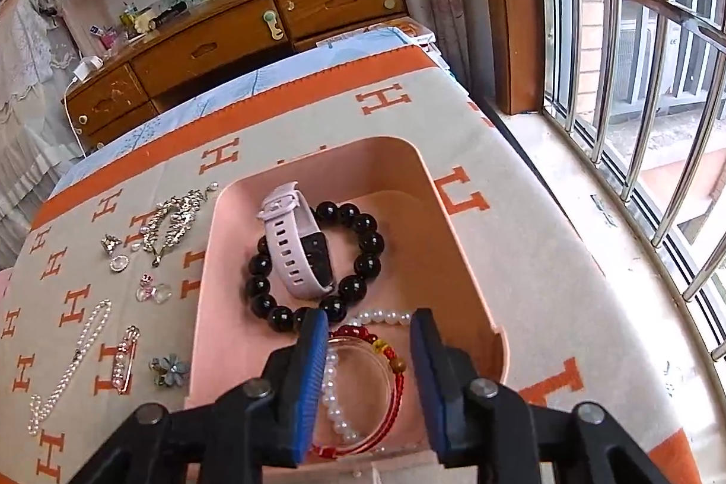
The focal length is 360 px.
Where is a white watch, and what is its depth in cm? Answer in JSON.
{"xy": [296, 242], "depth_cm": 17.0}
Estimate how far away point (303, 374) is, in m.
0.086
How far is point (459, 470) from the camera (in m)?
0.127
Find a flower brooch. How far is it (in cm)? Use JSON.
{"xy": [169, 371], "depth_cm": 18.6}
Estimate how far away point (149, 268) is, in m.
0.262
